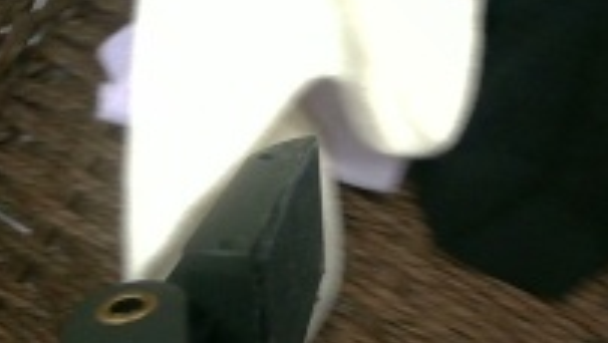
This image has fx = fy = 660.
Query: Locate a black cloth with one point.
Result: <579, 64>
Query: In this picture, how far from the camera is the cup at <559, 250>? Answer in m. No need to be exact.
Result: no cup visible
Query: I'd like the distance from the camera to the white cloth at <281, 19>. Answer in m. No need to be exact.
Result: 0.14 m
